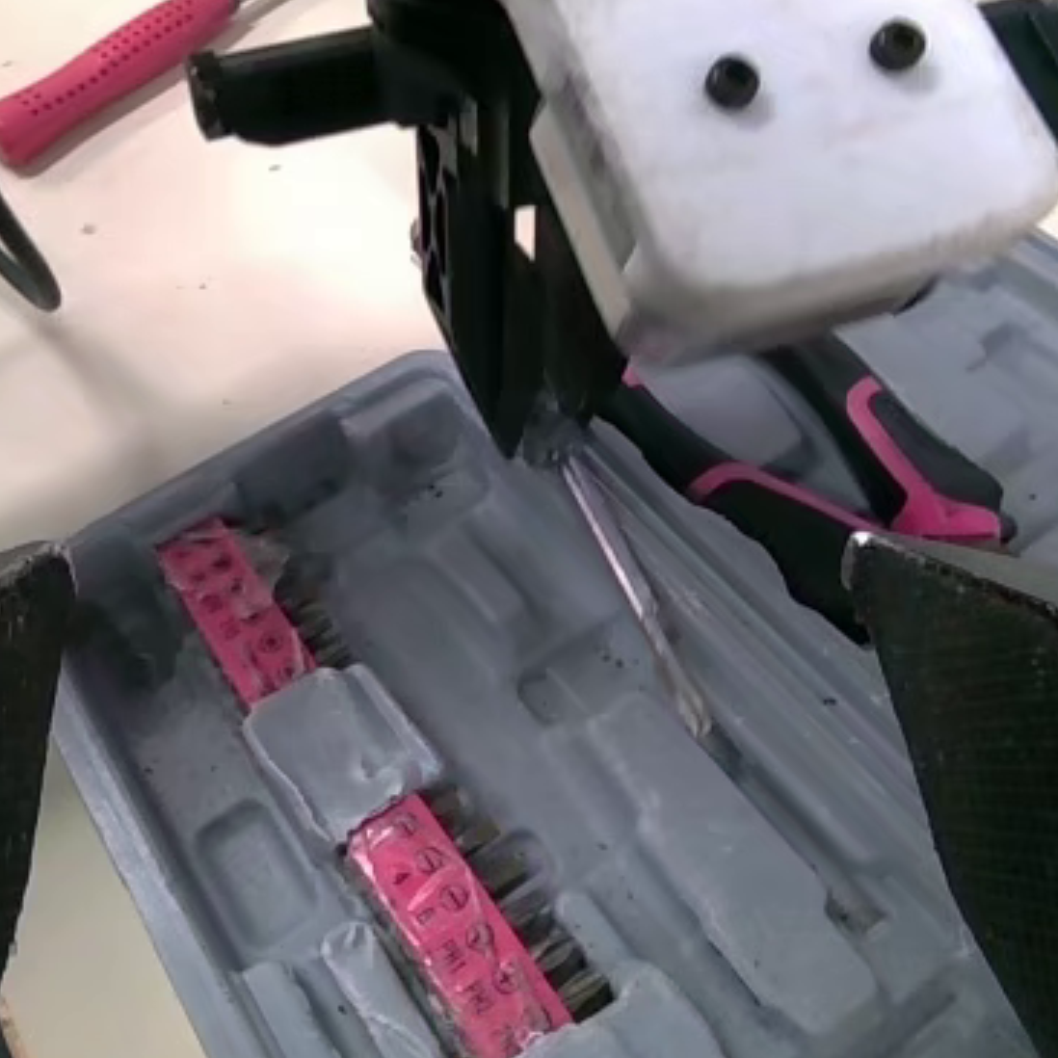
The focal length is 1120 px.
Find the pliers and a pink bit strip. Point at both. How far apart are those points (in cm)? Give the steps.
Pliers: pixel (923, 489), depth: about 22.5 cm
Pink bit strip: pixel (487, 981), depth: about 18.1 cm
Offset in the image plane: about 12.3 cm
Depth offset = 22.5 - 18.1 = 4.4 cm
Total distance = sqrt(offset in the image plane^2 + depth offset^2) = sqrt(12.3^2 + 4.4^2) = 13.1 cm
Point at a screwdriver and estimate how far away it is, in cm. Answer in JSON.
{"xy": [24, 122], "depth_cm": 35.8}
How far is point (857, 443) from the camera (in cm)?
23.9
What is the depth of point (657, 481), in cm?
23.8
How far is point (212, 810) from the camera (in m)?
0.21
